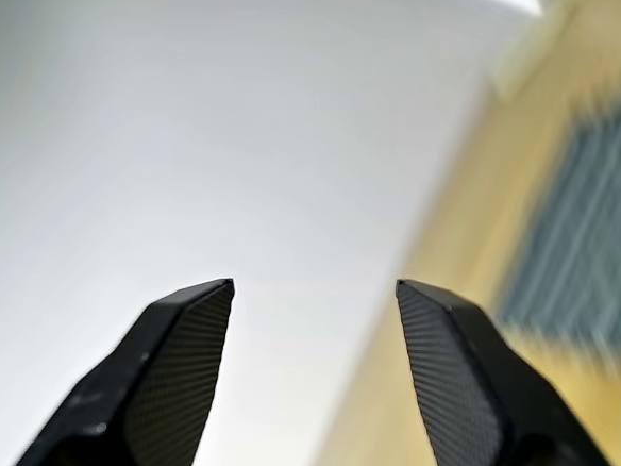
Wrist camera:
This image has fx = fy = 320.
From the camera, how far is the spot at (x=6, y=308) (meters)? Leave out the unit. 0.712
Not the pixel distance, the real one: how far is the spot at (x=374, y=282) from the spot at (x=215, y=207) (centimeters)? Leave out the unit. 40.2
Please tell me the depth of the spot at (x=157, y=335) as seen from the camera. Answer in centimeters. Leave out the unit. 6.3
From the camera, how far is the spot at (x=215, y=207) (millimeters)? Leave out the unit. 744
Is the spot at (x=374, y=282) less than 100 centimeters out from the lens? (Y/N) Y
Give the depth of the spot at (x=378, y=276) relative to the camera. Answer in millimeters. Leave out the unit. 720
